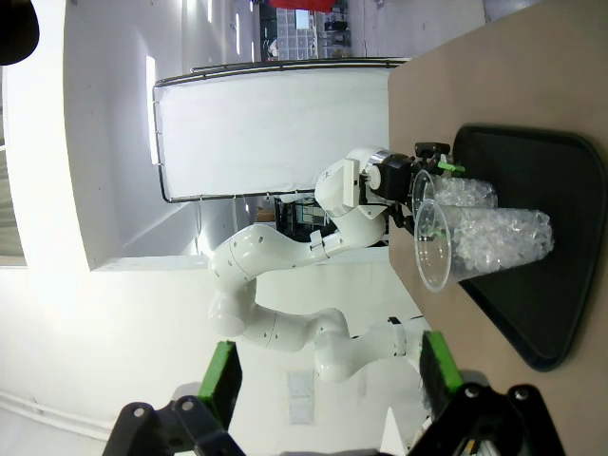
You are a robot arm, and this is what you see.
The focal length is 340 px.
Q: Give me the range from the camera to the point at column 95, row 84.
A: 2.08 metres or so.
Q: How far from the camera would you say the point at column 401, row 286 is?
A: That's 2.01 metres.
Q: Is the point at column 138, row 110 out past 1.5 metres from the camera? Reply YES or NO.
A: YES
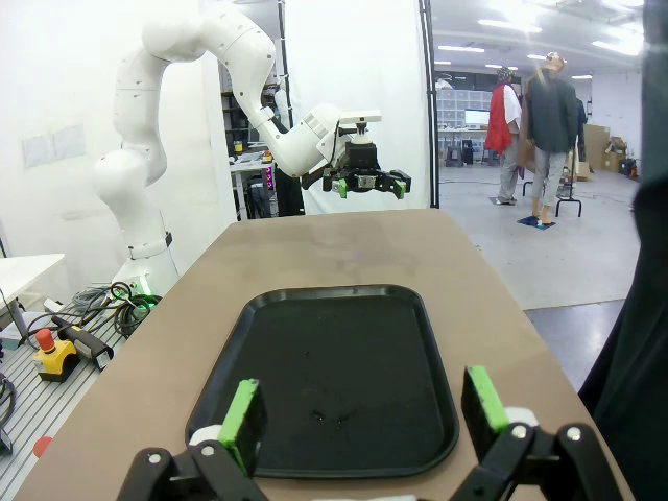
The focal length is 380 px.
Q: Give me the range from the camera to the point at column 158, row 381.
A: 0.42 metres or so.
Q: How far from the camera would you say the point at column 308, row 302 is?
A: That's 0.58 metres.
Q: Is the point at column 425, row 67 out past 2.8 metres from the camera? Reply YES or NO.
A: NO
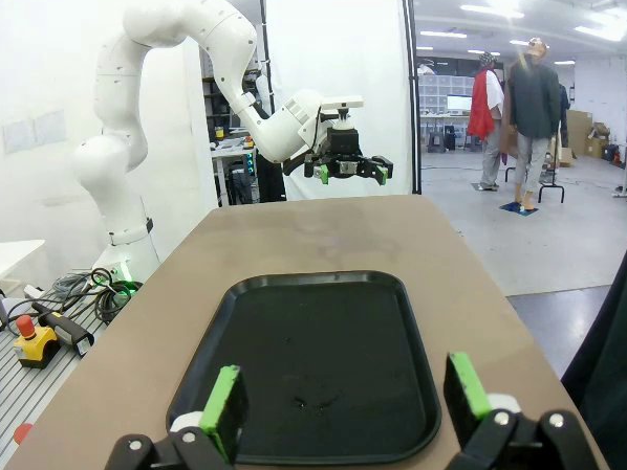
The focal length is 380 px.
Q: Give me the range from the camera to the point at column 473, row 308.
A: 0.48 metres or so.
Q: How far from the camera would you say the point at column 88, row 341 is?
A: That's 0.64 metres.
Q: Is the point at column 139, row 350 out past 0.2 metres from the camera? Reply YES or NO.
A: YES
